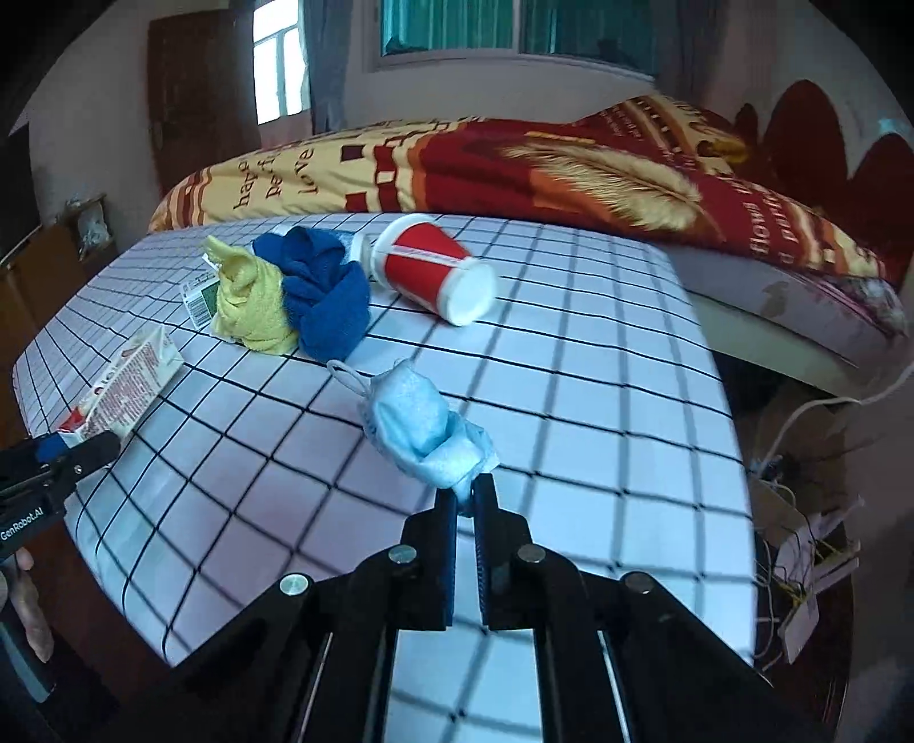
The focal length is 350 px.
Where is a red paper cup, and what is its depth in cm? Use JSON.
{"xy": [432, 272], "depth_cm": 22.1}
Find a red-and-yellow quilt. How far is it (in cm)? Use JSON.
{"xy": [514, 166], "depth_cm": 41.1}
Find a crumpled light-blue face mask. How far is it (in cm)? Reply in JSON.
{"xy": [426, 429], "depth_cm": 9.9}
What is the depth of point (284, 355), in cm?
23.5
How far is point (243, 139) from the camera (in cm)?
170.6
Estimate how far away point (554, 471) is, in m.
0.164
